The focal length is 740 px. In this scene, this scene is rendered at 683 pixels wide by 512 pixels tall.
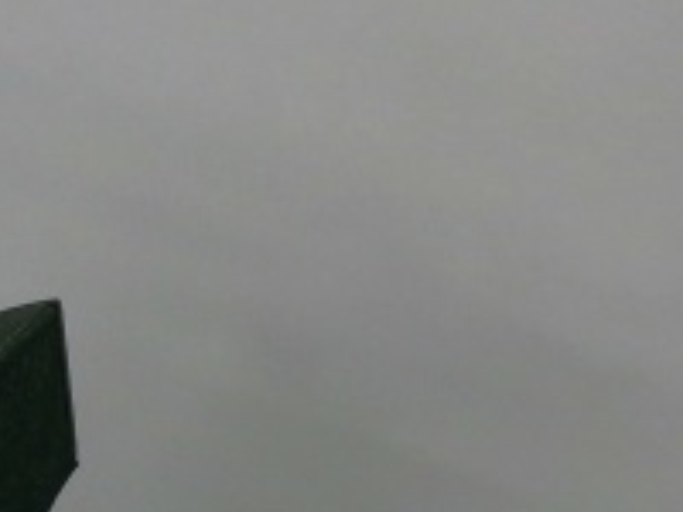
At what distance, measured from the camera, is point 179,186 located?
0.593 ft

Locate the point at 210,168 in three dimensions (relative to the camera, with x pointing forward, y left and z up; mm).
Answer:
(186, 33, 22)

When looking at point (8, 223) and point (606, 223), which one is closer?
point (8, 223)

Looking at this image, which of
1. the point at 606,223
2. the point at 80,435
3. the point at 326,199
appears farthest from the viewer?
the point at 606,223

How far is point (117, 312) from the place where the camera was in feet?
0.519

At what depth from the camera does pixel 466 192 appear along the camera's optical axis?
20.8cm

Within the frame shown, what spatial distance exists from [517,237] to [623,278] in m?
0.033

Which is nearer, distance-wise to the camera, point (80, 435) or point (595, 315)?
point (80, 435)

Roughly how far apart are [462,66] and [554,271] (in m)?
0.075

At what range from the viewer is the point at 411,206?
200 mm

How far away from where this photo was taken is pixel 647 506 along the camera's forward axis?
0.172 meters

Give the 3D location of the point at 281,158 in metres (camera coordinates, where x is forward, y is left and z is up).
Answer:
(0.195, 0.016, 0.025)

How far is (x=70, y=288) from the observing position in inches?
6.22

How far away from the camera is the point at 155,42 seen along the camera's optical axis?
0.204 meters

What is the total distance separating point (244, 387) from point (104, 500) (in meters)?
0.037

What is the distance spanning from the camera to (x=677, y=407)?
0.625ft

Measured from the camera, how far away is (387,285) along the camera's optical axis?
18.4 cm

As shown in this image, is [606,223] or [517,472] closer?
[517,472]

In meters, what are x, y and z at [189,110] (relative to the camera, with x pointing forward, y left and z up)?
(0.195, 0.040, 0.038)

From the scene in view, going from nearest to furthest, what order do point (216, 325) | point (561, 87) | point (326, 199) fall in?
1. point (216, 325)
2. point (326, 199)
3. point (561, 87)

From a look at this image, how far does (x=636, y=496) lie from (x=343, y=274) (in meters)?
0.086
